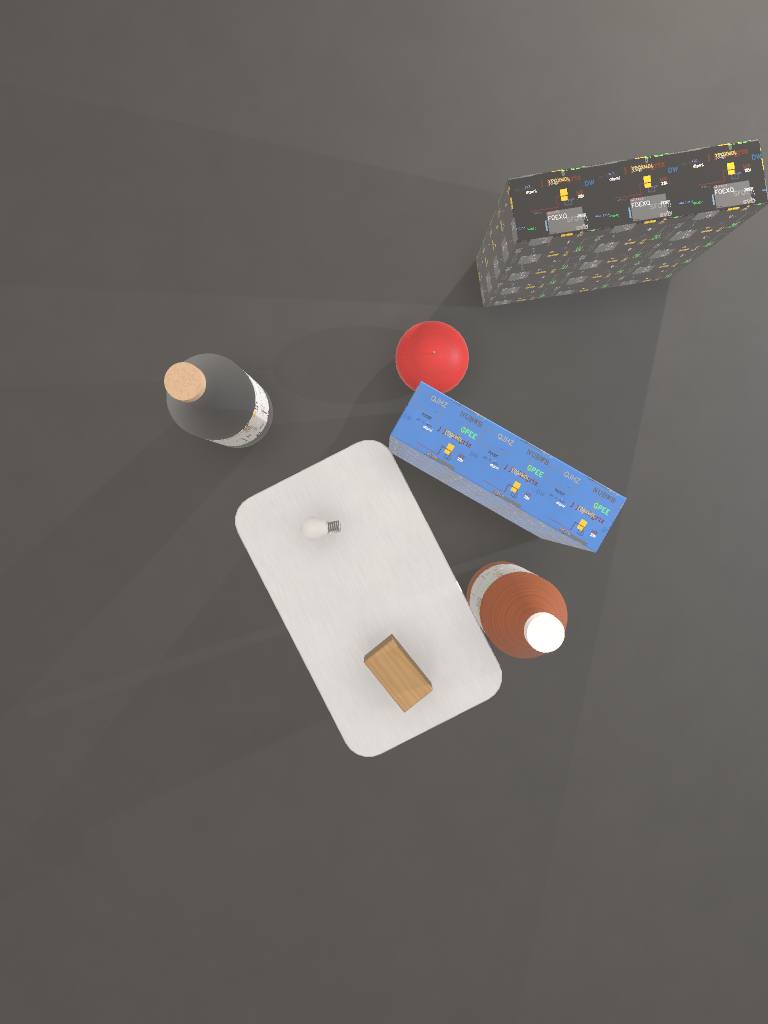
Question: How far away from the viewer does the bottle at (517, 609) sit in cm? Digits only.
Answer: 87.1

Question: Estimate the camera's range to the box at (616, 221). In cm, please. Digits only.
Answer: 81.9

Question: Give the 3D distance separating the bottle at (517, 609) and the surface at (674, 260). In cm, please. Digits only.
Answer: 39.4

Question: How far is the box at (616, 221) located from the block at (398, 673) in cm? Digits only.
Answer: 42.3

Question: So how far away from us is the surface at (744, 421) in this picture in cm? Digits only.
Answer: 110.2

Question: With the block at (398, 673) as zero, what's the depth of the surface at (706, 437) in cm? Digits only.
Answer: 20.1

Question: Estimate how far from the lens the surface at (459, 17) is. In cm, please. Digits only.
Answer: 109.5

